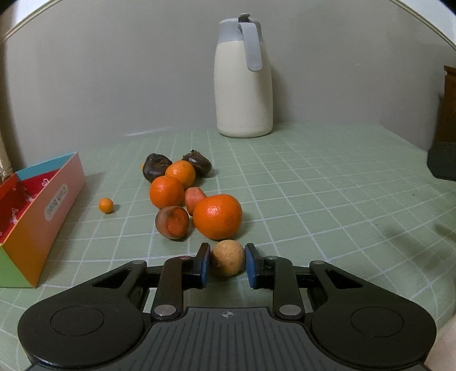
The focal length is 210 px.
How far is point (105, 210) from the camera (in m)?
0.229
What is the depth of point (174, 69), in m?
0.455
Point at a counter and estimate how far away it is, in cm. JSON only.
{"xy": [313, 200], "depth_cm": 23.1}
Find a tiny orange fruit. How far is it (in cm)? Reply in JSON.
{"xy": [106, 205], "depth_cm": 22.7}
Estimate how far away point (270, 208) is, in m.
0.225
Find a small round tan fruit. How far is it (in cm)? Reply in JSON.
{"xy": [227, 257], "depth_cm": 13.7}
